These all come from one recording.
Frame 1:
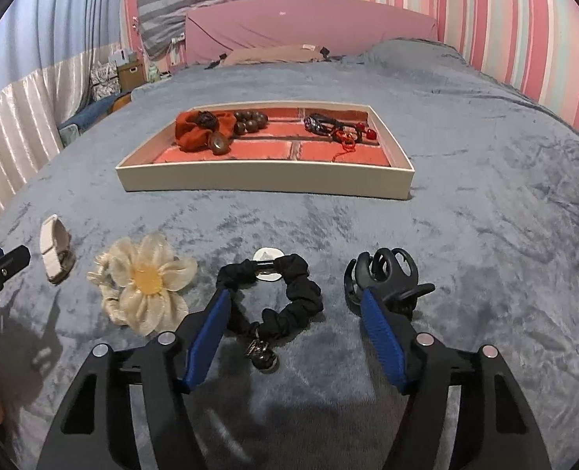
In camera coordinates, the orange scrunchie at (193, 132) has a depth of 11.8 inches.
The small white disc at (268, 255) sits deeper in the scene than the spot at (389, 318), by 3.1 inches.
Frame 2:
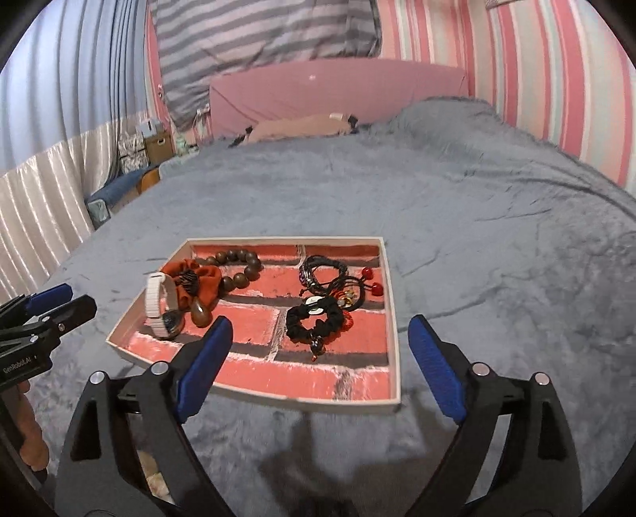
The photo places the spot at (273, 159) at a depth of 36.0 inches.
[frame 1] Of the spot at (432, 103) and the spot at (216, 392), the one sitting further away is the spot at (432, 103).
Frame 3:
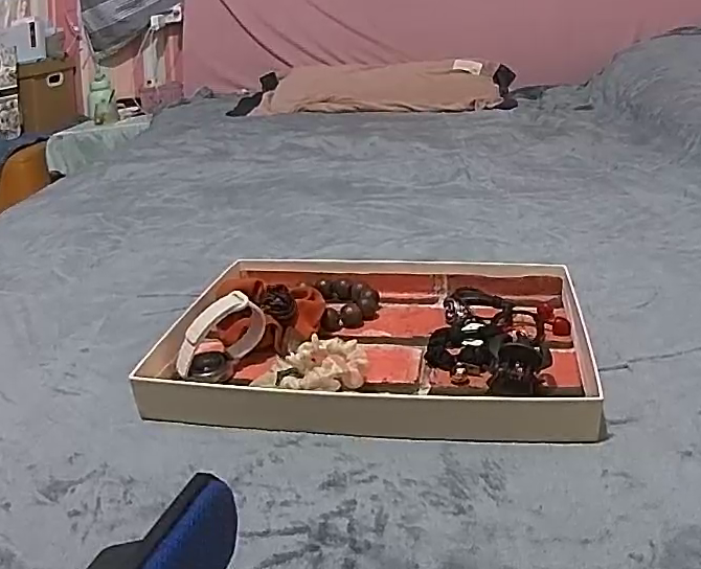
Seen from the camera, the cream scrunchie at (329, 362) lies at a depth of 17.5 inches.
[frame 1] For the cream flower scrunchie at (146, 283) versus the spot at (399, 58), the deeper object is the spot at (399, 58).
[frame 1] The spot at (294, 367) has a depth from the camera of 4.9 inches.
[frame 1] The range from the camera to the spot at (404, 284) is 4.9 inches.
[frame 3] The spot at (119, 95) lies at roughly 90.7 inches from the camera.
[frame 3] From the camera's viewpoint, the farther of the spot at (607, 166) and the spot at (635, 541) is the spot at (607, 166).
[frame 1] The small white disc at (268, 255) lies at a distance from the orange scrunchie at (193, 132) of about 9.4 inches.
